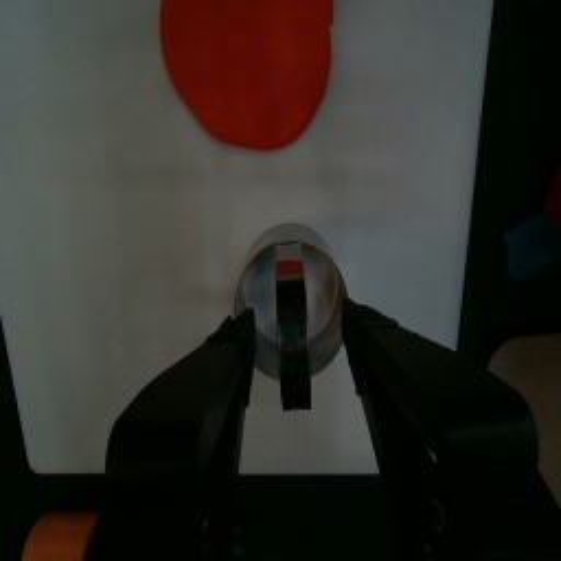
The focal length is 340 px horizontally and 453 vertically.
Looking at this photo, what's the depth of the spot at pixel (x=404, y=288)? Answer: About 19.1 cm.
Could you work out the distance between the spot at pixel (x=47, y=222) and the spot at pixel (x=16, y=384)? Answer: 7.9 cm
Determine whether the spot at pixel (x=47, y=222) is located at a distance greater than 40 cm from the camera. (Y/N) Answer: N
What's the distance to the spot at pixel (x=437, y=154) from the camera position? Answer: I'd estimate 17.9 cm.
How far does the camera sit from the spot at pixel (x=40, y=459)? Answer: 21.4 cm from the camera.
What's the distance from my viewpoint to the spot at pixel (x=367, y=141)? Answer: That's 17.8 cm.
